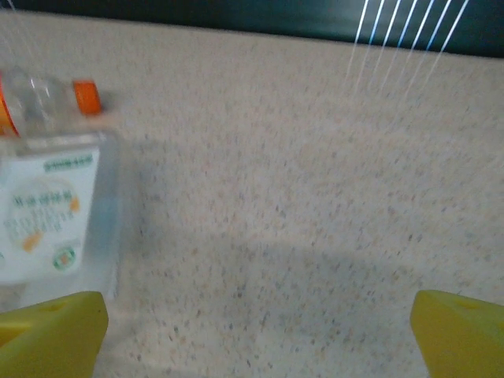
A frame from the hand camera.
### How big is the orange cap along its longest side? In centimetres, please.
3.1

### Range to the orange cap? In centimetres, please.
28.4

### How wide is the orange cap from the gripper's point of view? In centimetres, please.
2.0

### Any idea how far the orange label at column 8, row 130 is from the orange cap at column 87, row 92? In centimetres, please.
7.2

